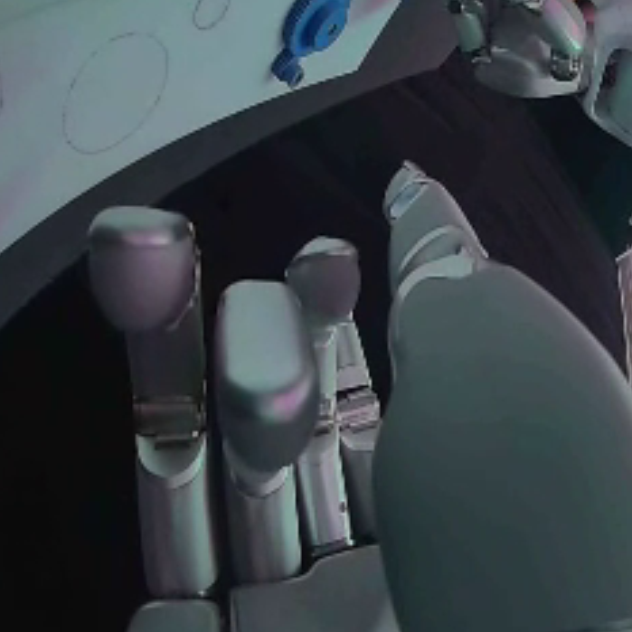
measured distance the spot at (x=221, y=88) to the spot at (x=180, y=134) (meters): 0.038
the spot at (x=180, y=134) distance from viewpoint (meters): 0.248
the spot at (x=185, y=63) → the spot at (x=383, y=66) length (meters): 0.364
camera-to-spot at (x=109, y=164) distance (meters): 0.208
